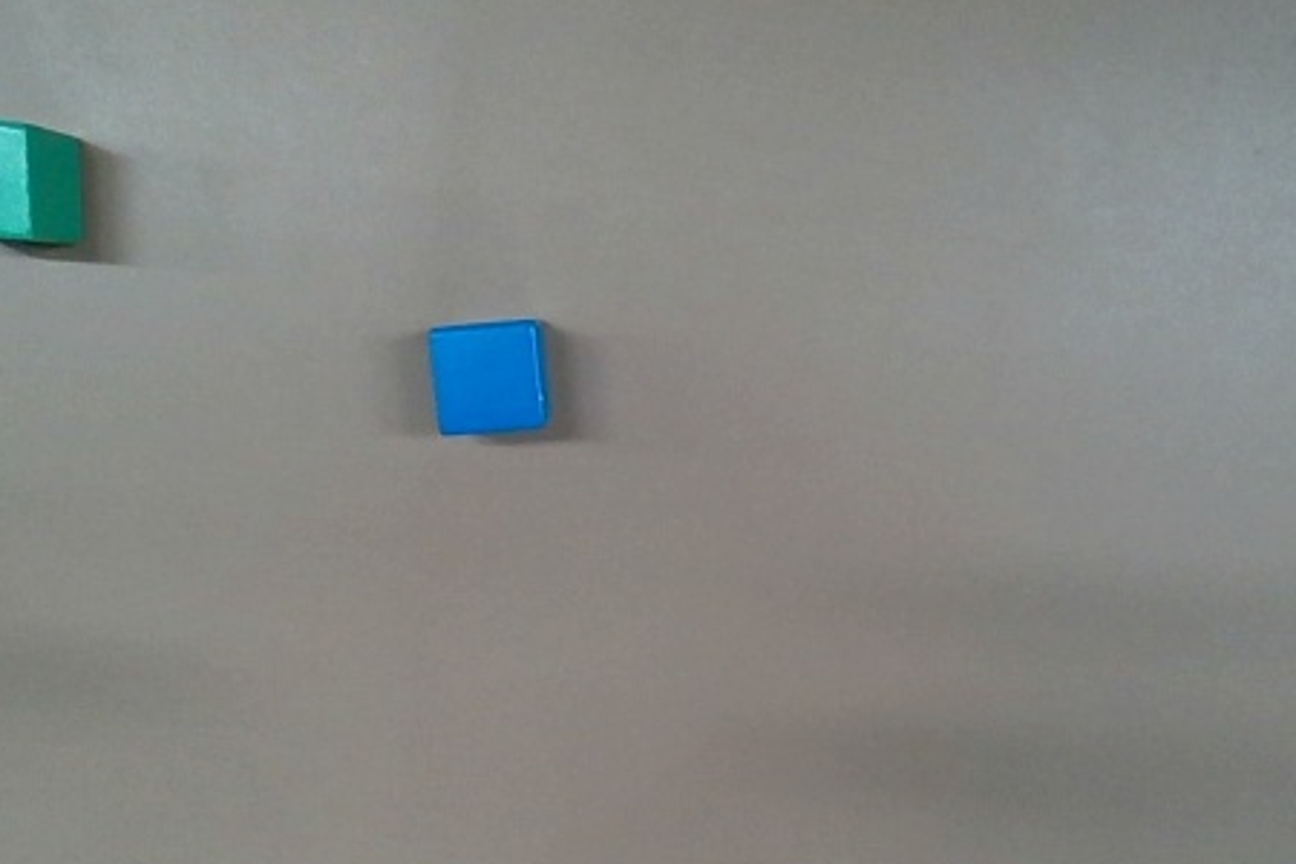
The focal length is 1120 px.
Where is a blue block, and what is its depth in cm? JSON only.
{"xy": [485, 367], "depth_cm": 50.4}
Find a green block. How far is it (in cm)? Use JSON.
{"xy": [1, 180], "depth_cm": 48.5}
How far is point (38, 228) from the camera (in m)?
0.498
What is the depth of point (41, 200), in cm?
49.8
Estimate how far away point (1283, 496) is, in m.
0.568
